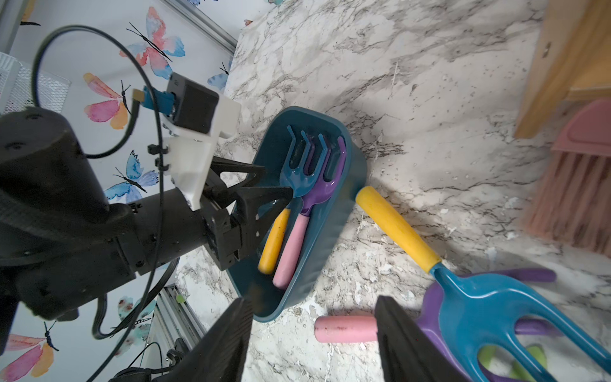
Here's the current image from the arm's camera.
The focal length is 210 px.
Prompt: If a cloth is pulled across the picture starting from the right edge, which gets covered first: the blue rake located at (495,297) or the pink handle located at (344,329)?
Response: the blue rake

Prompt: Putting the blue rake located at (495,297) into the spot the pink handle located at (344,329) currently occupies means moving it which way in the image, left or right?
Response: left

